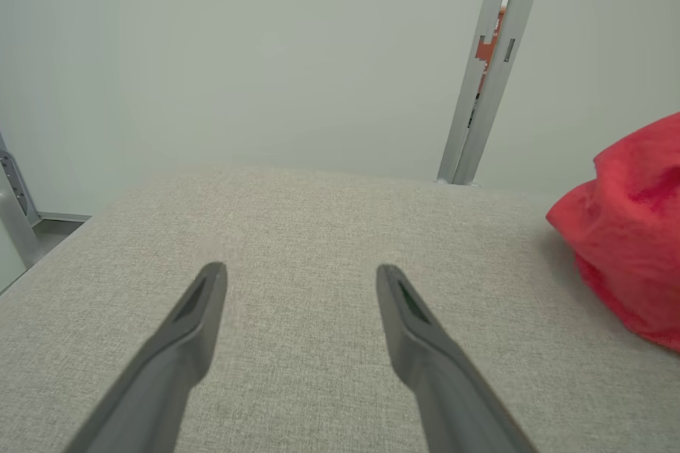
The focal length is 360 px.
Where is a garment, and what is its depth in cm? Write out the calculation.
Pixel: (642, 220)
Edges: (656, 122), (656, 342)
Size in pixels = 342 - 122 = 220 px
True size ~ 13.9 cm
Distance = focal length * true size / size in pixels = 360 * 13.9 / 220 = 22.7 cm
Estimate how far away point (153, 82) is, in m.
0.693
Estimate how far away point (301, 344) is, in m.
0.226
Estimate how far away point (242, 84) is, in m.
0.678
